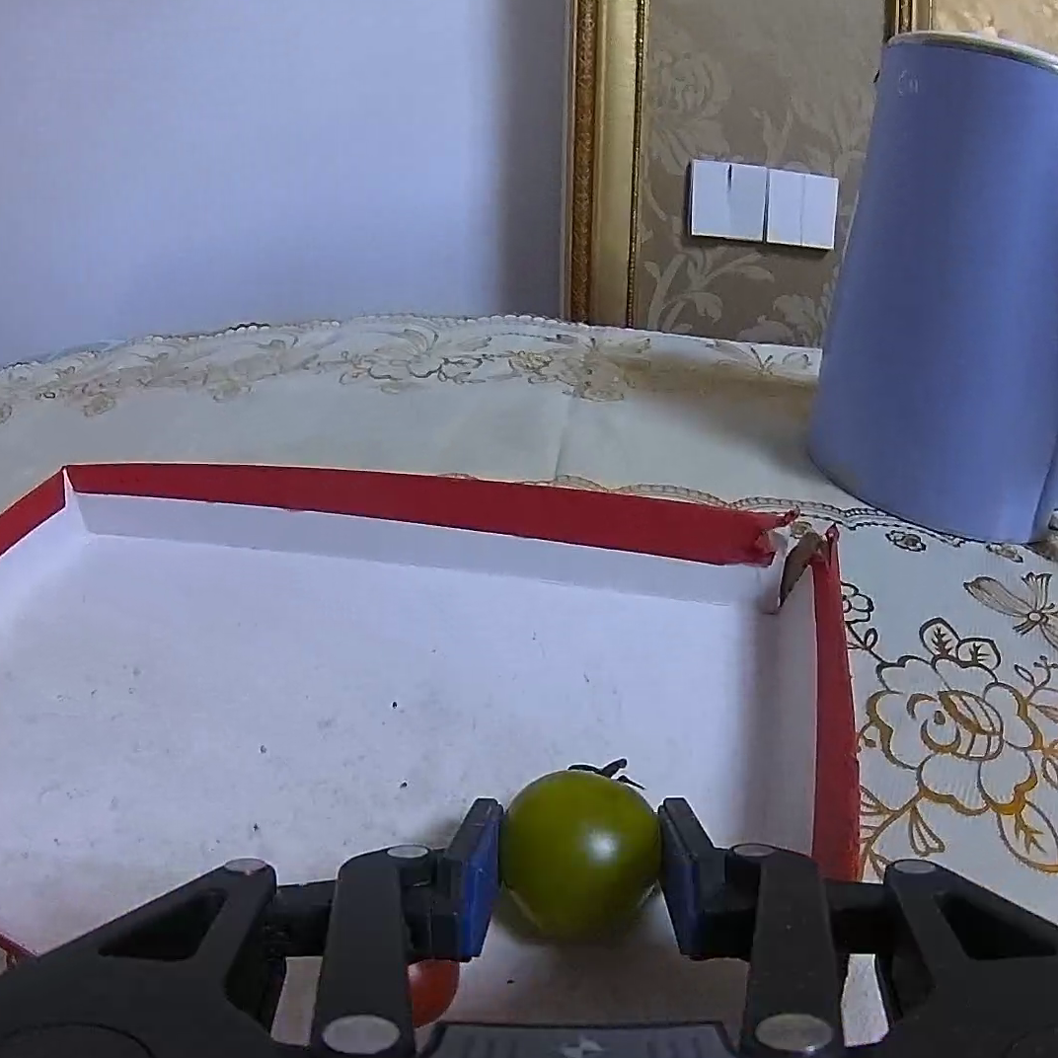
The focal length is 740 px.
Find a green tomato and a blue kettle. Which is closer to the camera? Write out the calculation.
Green tomato: pixel (578, 840), depth: about 12.3 cm
Blue kettle: pixel (962, 409), depth: about 26.9 cm
Comparison: 12.3 < 26.9
Closer: green tomato
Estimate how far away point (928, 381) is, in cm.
27.3
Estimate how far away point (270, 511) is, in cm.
25.7
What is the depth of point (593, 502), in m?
0.235
